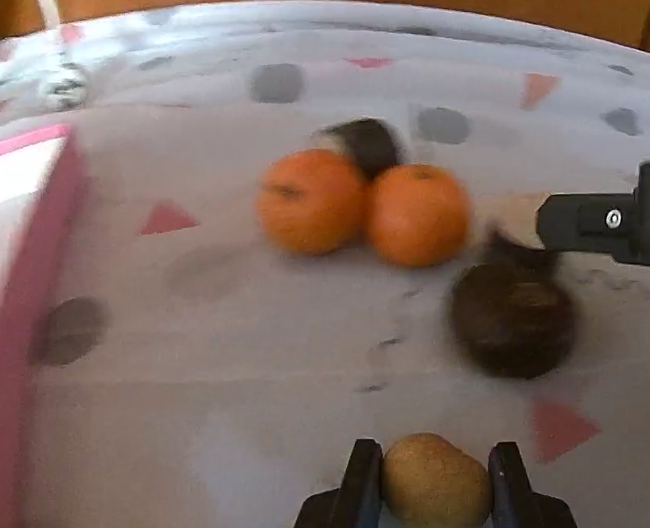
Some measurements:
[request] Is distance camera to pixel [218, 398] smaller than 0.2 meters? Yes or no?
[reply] yes
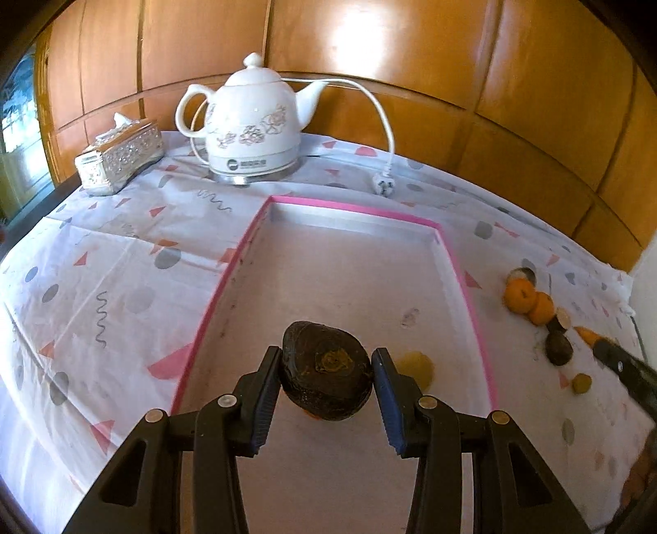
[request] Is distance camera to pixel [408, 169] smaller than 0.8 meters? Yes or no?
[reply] yes
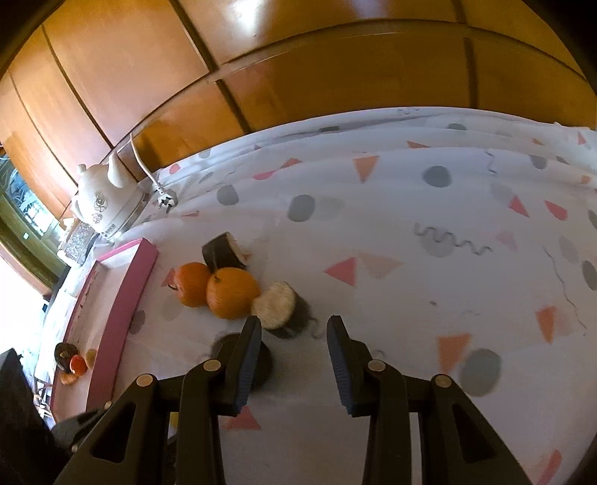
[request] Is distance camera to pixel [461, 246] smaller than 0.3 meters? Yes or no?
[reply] yes
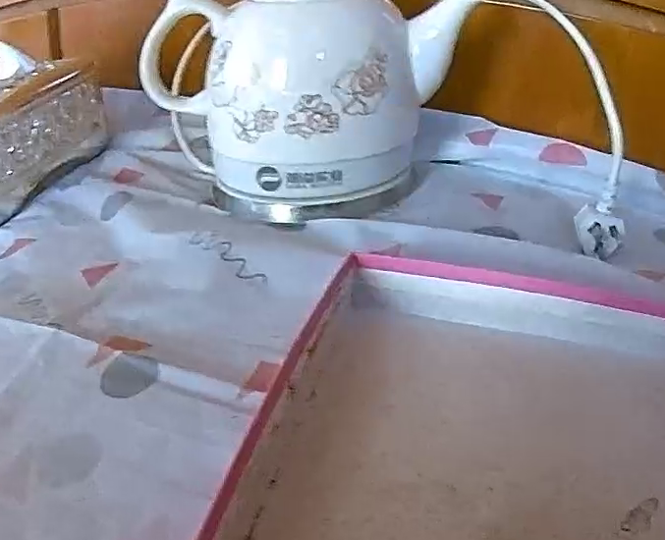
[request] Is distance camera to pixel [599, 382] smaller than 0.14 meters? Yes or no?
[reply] no
